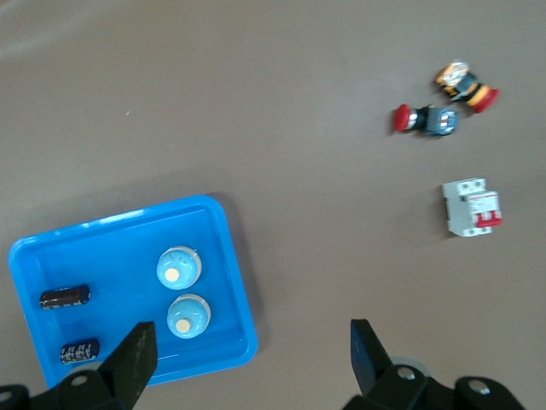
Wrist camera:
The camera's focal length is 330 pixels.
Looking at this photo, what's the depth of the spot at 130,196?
Maybe 50.2 cm.

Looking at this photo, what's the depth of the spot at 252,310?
Maybe 51.6 cm.

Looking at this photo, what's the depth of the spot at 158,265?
Maybe 48.2 cm.

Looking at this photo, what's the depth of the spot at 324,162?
Maybe 49.1 cm.

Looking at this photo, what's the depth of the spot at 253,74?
Maybe 48.2 cm.

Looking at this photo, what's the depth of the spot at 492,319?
Maybe 50.9 cm.

